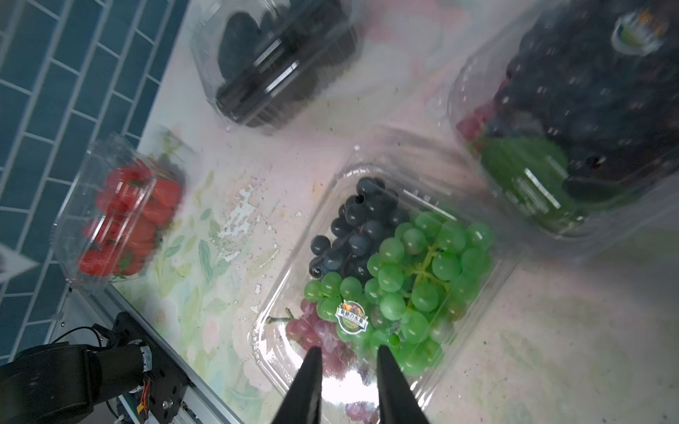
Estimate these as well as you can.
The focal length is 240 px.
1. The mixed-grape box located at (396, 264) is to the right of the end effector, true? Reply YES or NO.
YES
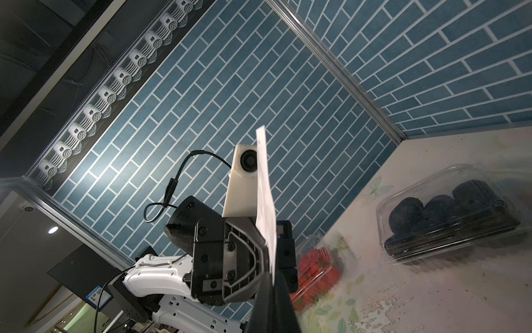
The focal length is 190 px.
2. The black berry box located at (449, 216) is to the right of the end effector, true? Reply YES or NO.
YES
